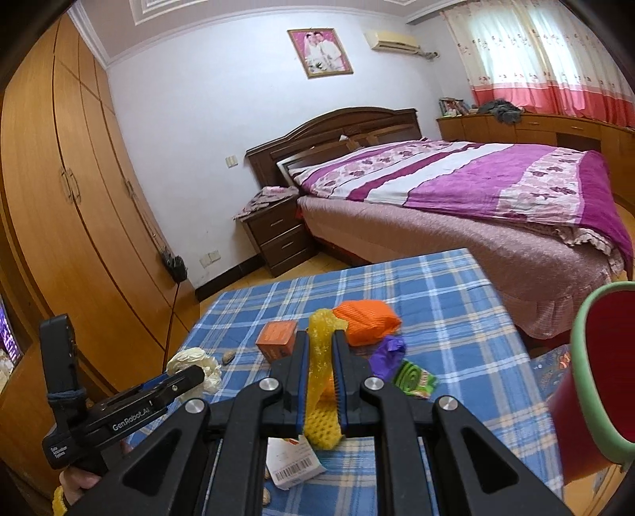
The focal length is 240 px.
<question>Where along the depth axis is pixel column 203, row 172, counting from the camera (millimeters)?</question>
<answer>1717 millimeters.</answer>
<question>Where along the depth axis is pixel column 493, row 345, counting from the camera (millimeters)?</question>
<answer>223 millimeters.</answer>
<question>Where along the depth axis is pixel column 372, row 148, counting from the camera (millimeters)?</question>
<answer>2072 millimeters.</answer>
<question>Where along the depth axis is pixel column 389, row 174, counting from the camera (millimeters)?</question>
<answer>1445 millimeters.</answer>
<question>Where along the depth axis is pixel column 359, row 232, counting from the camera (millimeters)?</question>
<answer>1229 millimeters.</answer>
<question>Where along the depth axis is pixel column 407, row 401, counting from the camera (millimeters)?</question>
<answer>69 millimeters.</answer>
